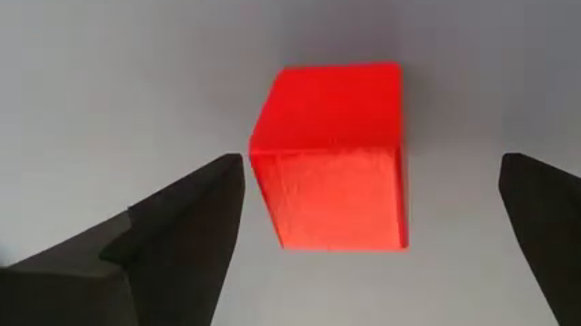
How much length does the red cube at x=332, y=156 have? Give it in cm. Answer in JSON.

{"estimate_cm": 4.2}

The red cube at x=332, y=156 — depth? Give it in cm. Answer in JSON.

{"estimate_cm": 8.3}

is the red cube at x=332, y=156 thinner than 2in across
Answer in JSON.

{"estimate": true}

